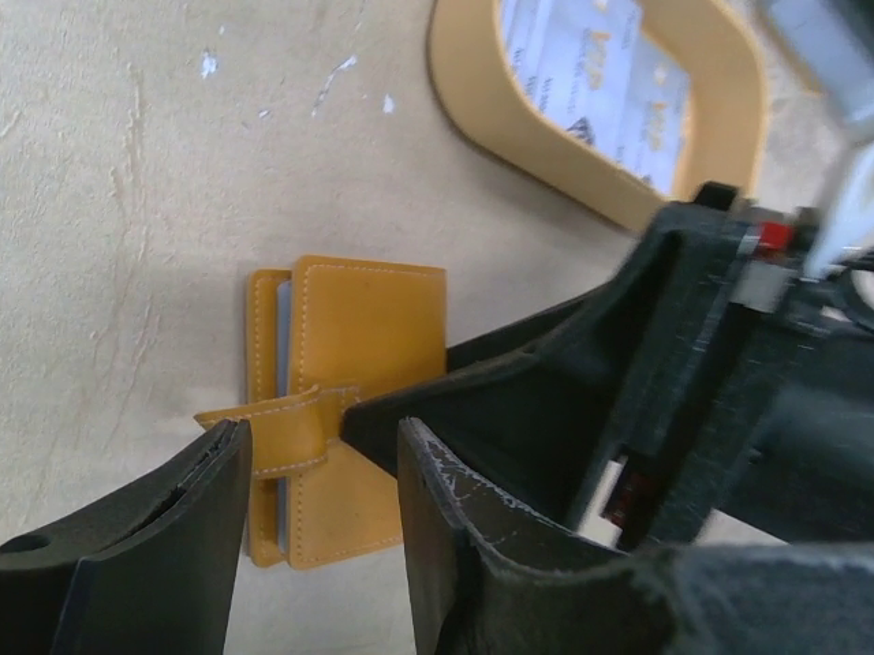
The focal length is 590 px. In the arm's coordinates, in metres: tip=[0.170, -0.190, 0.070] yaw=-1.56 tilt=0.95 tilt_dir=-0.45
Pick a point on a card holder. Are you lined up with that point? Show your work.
Card holder: pixel (366, 319)
Spot straight below the gripper: (264, 413)
Error right in the picture ≈ 0.039 m
Error up in the picture ≈ 0.029 m
Picture right, in the arm's axes = (cos(yaw), sin(yaw)) = (cos(-1.56), sin(-1.56)) = (0.011, -1.000)
Picture up, in the arm's axes = (-sin(yaw), cos(yaw)) = (1.000, 0.011)
Move = error right · picture right + error up · picture up = 0.039 · (0.011, -1.000) + 0.029 · (1.000, 0.011) = (0.029, -0.039) m
Target = tip + move = (0.170, -0.190) + (0.029, -0.039) = (0.199, -0.229) m
Distance to move = √(0.029² + (-0.039)²) = 0.049 m
Lined up (within 0.02 m)? 0.049 ≥ 0.02, so no
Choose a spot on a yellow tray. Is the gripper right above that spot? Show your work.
Yellow tray: pixel (699, 33)
Spot straight below the gripper: (264, 413)
Error right in the picture ≈ 0.237 m
Error up in the picture ≈ 0.176 m
Picture right, in the arm's axes = (cos(yaw), sin(yaw)) = (cos(-1.56), sin(-1.56)) = (0.011, -1.000)
Picture up, in the arm's axes = (-sin(yaw), cos(yaw)) = (1.000, 0.011)
Move = error right · picture right + error up · picture up = 0.237 · (0.011, -1.000) + 0.176 · (1.000, 0.011) = (0.179, -0.235) m
Target = tip + move = (0.170, -0.190) + (0.179, -0.235) = (0.349, -0.425) m
Distance to move = √(0.179² + (-0.235)²) = 0.295 m
Lined up (within 0.02 m)? 0.295 ≥ 0.02, so no
